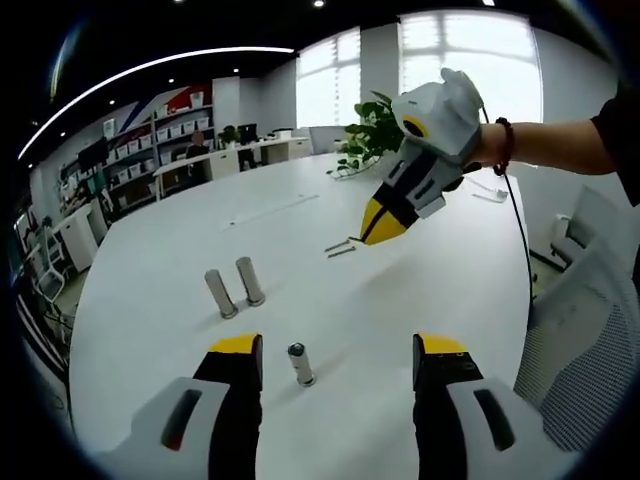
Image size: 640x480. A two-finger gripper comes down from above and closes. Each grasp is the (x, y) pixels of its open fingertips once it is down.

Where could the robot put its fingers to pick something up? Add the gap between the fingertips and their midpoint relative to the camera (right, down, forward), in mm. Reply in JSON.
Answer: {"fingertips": [[205, 300], [234, 286]], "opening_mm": 42, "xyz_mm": [-136, 60, 225]}

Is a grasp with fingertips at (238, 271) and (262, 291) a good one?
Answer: Yes

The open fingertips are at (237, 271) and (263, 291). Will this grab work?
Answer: Yes

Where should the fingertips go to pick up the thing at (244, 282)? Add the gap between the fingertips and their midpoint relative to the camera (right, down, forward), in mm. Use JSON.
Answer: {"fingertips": [[234, 286], [264, 276]], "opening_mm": 41, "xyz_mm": [-103, 47, 245]}

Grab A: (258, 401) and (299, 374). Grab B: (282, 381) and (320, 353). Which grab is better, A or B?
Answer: B

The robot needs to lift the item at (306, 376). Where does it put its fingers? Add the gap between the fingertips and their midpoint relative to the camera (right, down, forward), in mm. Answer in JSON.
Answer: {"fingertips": [[281, 371], [321, 361]], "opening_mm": 36, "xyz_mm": [-26, 103, 155]}

